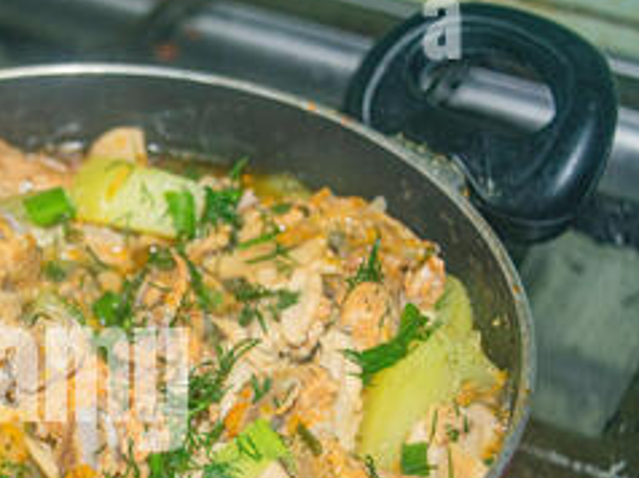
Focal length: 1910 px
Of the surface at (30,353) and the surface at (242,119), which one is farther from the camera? the surface at (242,119)
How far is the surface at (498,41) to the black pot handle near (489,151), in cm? 3.6 centimetres
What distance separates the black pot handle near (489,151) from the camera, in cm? 62.4 centimetres
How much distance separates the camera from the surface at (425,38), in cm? 63.4 centimetres
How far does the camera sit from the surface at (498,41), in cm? 62.3 centimetres
